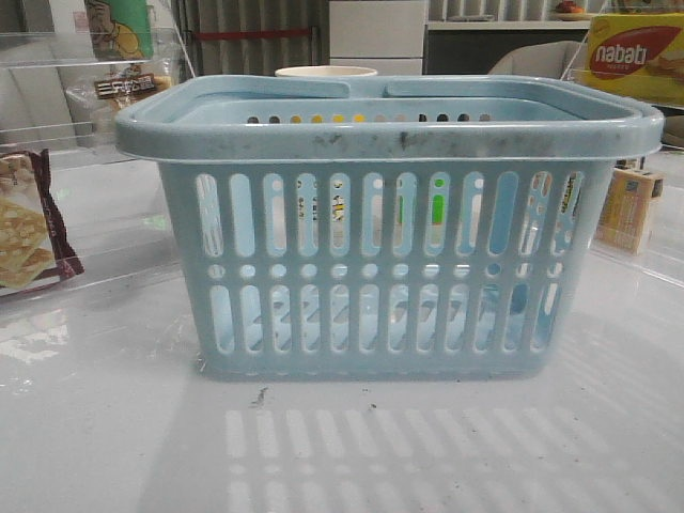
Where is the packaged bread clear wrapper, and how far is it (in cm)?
(96, 92), 54.9 cm
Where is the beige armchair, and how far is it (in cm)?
(560, 59), 162.9 cm
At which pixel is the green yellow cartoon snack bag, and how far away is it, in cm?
(120, 30), 58.6 cm
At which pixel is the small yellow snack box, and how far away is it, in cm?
(621, 221), 54.3 cm
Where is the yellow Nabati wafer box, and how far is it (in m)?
(641, 55), 0.583 m
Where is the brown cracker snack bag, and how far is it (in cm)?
(36, 253), 47.4 cm
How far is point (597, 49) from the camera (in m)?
0.622
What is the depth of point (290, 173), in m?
0.297
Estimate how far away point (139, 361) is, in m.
0.392
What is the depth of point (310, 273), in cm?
32.8
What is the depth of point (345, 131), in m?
0.268
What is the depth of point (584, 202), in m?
0.310
